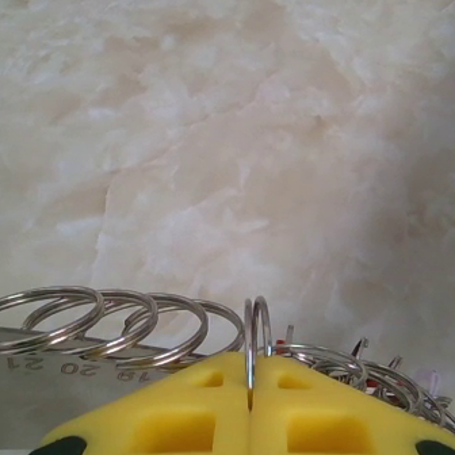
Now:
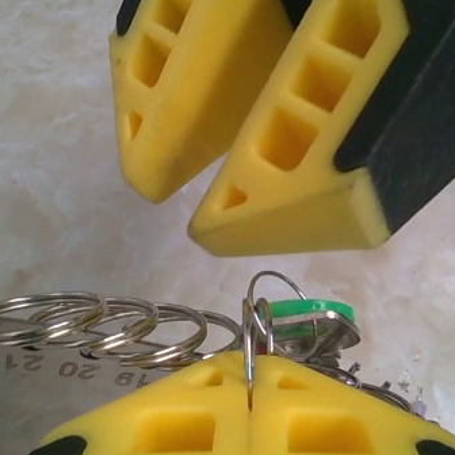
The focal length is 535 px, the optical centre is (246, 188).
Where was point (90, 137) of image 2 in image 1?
[389, 17]
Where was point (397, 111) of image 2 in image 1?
moved
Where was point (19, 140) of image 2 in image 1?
[323, 5]
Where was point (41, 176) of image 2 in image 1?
[342, 42]
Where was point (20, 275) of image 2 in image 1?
[320, 121]
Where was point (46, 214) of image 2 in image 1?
[345, 76]
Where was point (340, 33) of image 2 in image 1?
out of view
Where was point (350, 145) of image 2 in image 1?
moved
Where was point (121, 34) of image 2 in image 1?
moved
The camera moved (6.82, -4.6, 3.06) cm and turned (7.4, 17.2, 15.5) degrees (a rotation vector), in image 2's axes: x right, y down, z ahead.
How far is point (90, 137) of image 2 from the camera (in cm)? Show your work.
In image 1: (389, 17)
Lens distortion: small
Without the rotation = (389, 17) rotated by (-7.4, -17.2, -15.5) degrees = (186, 84)
Parallax in x = 186 - 90 = 96 px
Pixels from centre = 186 - 246 = -60 px
Depth = (focal length * move right - pixels from centre * move ahead) / parallax = (535 * 6.82 - (-60) * 3.06) / 96 = (3648.7 - (-183.6)) / 96 = 3832.3 / 96 = 39.9 cm
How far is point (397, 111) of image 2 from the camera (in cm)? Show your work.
In image 1: it moved, so can't triangulate
Estimated depth ≈ 8.5 cm
